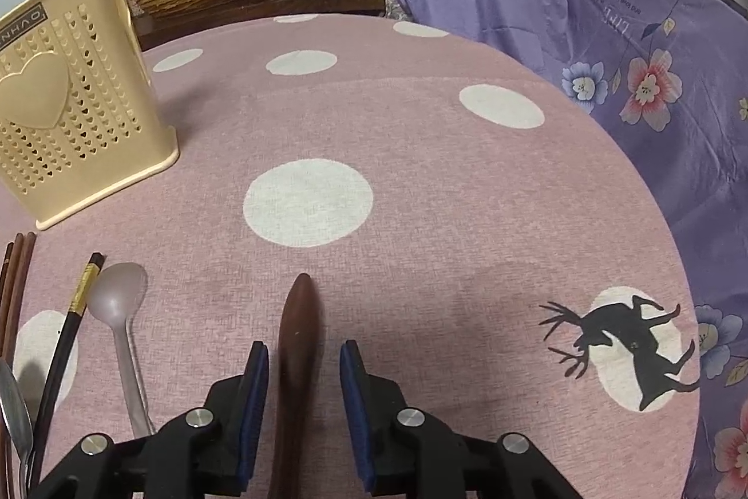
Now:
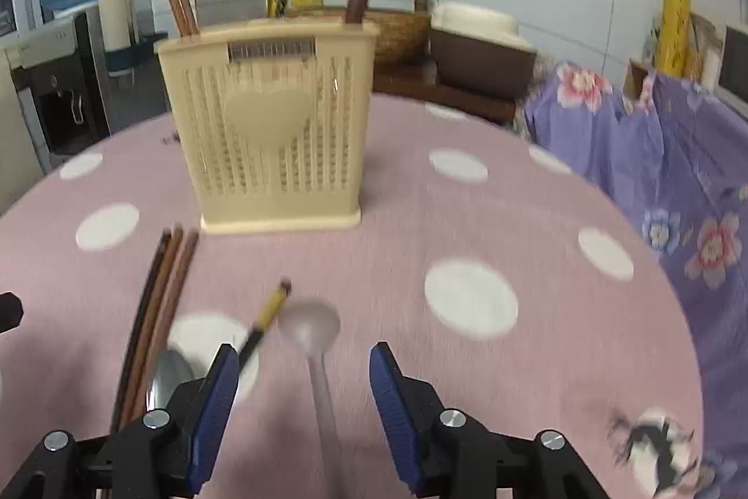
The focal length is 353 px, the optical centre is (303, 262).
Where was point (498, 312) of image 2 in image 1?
[343, 209]
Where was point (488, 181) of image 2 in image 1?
[336, 67]
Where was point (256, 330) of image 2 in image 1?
[74, 316]
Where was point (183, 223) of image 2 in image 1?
[23, 229]
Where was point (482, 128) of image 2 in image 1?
[336, 19]
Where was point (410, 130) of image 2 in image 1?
[250, 48]
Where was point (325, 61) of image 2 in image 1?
[60, 20]
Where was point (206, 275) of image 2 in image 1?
[39, 274]
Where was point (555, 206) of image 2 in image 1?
[425, 71]
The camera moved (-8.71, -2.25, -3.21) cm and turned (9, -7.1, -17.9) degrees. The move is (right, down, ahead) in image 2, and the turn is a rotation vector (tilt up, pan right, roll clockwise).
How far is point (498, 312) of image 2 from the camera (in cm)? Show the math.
Match in image 1: (343, 209)
Lens distortion: too large to triangulate
Depth by eye ≈ 21.3 cm
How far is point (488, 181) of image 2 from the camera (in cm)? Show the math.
Match in image 1: (336, 67)
Lens distortion: too large to triangulate
Depth by eye ≈ 33.9 cm
